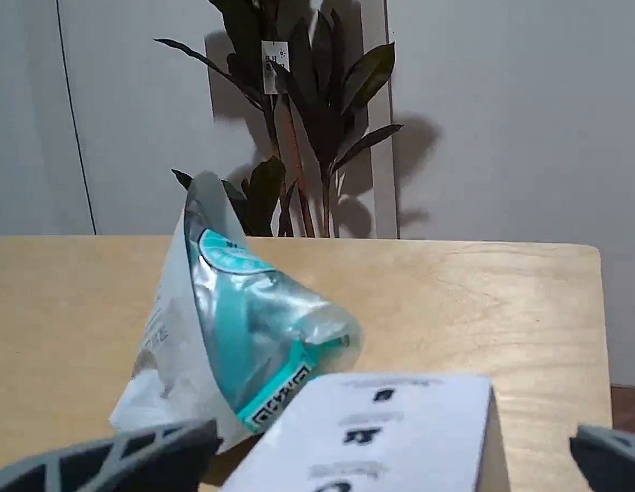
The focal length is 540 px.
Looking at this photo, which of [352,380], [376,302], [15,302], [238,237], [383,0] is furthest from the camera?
[383,0]

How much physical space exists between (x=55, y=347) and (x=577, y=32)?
1450mm

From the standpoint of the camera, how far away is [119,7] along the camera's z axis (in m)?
1.92

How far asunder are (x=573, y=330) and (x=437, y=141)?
54.21 inches

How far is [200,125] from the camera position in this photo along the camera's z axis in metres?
1.89

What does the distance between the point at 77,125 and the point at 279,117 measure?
3.622 ft

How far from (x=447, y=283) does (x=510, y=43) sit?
50.63 inches

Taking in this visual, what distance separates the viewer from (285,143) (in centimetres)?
147.9

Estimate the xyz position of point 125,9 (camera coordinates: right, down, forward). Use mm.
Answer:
(-683, -830, 1911)

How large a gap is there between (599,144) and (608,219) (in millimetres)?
213

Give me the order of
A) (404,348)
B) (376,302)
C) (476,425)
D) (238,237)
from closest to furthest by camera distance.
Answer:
(476,425), (238,237), (404,348), (376,302)

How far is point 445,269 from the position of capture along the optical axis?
1.252 ft

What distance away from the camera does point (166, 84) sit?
1912 millimetres

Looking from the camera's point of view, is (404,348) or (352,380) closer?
(352,380)

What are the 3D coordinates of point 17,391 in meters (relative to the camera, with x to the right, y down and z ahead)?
(-0.156, 0.073, 0.275)

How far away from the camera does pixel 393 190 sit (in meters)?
1.64

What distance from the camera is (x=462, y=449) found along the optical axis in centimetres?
8.8

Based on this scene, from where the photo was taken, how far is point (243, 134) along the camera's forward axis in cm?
162.4

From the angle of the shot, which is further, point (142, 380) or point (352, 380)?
point (142, 380)

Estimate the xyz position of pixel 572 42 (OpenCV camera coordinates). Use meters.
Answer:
(0.666, -0.553, 1.340)

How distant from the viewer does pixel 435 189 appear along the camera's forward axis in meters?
1.61

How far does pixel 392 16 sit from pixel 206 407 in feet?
5.14

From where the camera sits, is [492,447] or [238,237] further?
[238,237]
